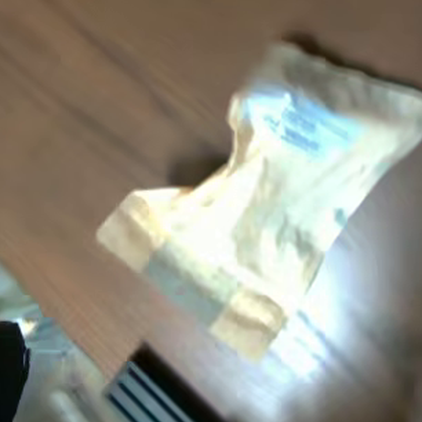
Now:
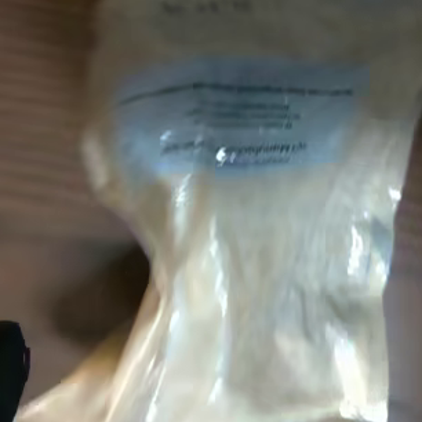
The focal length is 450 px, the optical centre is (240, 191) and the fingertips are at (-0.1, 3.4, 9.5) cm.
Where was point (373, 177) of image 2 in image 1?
[349, 186]
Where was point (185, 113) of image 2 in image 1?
[277, 108]
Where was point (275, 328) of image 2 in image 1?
[264, 226]
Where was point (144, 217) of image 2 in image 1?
[238, 137]
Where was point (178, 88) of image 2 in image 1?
[281, 95]
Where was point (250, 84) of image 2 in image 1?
[307, 110]
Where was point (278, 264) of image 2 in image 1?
[282, 196]
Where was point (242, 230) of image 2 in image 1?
[273, 167]
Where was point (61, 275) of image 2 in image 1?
[186, 152]
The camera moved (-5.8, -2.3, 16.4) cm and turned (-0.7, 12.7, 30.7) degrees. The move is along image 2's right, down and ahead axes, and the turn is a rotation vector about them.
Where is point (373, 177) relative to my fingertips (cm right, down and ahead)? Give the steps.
In image 1: (349, 186)
Lens distortion: small
Without the rotation = (349, 186) rotated by (0.7, -12.7, -30.7) degrees = (233, 153)
Disparity in x = 233 - 373 = -140 px
Pixels from centre = 233 - 240 = -7 px
Depth = (focal length × move right - pixels from centre × move ahead) / disparity = (450 × (-5.8) - (-7) × 16.4) / (-140) = (-2610 - (-114.8)) / (-140) = -2495.2 / (-140) = 17.8 cm
Right of the camera = (x - centre x) × depth / focal length = (373 - 240) × 17.8 / 450 = 5.3 cm
Down from the camera = (y - centre y) × depth / focal length = (177 - 191) × 17.8 / 450 = -0.6 cm
From the fingertips = (right, down, depth) - fingertips = (5.3, -0.6, 17.8) - (-0.1, 3.4, 9.5) = (5.4, -4.0, 8.3) cm
Between the fingers? no
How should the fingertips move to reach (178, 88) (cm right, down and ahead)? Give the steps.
In image 1: (281, 95)
Lens distortion: small
Without the rotation = (281, 95) rotated by (0.7, -12.7, -30.7) degrees = (128, 107)
Disparity in x = 128 - 178 = -50 px
Pixels from centre = 128 - 240 = -112 px
Depth = (focal length × move right - pixels from centre × move ahead) / disparity = (450 × (-5.8) - (-112) × 16.4) / (-50) = (-2610 - (-1836.8)) / (-50) = -773.2 / (-50) = 15.5 cm
Right of the camera = (x - centre x) × depth / focal length = (178 - 240) × 15.5 / 450 = -2.1 cm
Down from the camera = (y - centre y) × depth / focal length = (88 - 191) × 15.5 / 450 = -3.5 cm
From the fingertips = (right, down, depth) - fingertips = (-2.1, -3.5, 15.5) - (-0.1, 3.4, 9.5) = (-2.0, -6.9, 6.0) cm
Between the fingers? no
